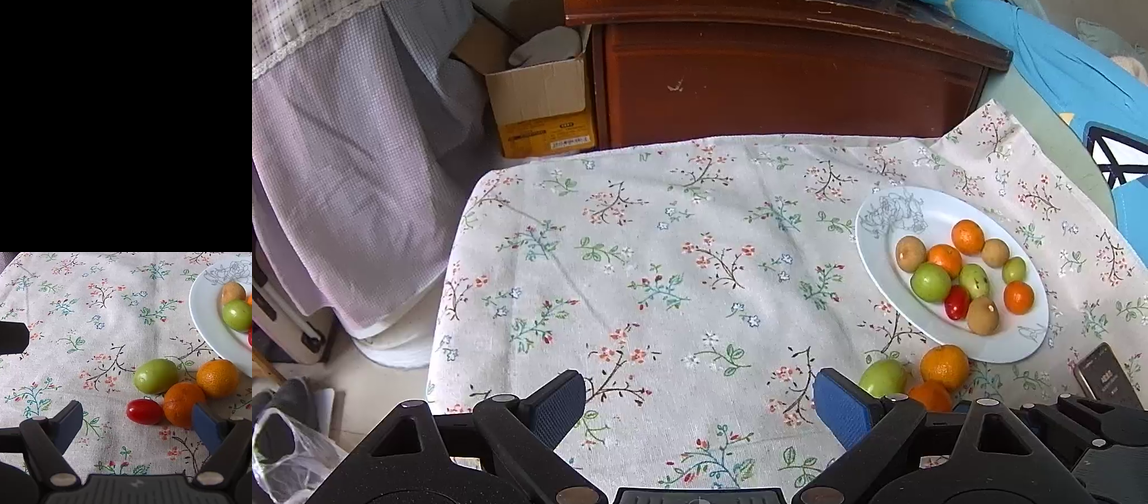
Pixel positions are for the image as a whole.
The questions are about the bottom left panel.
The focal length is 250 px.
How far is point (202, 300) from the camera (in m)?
0.250
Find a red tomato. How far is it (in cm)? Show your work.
Pixel: (145, 411)
Opposite edges: (125, 412), (163, 412)
Apparent span = 163 - 125 = 38 px
Real span: about 2.8 cm
Depth = focal length * real span / apparent span = 250 * 2.8 / 38 = 18.4 cm
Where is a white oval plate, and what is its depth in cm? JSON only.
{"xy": [210, 297], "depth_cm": 25.5}
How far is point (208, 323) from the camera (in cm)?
22.8
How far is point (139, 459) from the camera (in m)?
0.168
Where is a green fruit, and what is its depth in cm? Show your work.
Pixel: (155, 376)
Opposite edges: (137, 388), (175, 364)
Apparent span = sqrt((175 - 137)^2 + (388 - 364)^2) = 45 px
Real span: about 3.6 cm
Depth = focal length * real span / apparent span = 250 * 3.6 / 45 = 20.0 cm
